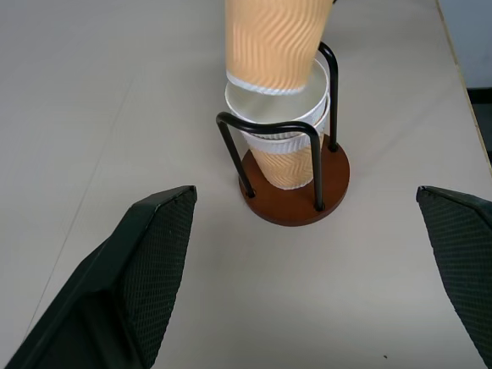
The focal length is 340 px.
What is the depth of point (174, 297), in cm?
8.6
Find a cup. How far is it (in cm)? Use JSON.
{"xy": [277, 5], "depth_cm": 15.8}
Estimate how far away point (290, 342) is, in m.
0.248
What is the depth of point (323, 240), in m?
0.289
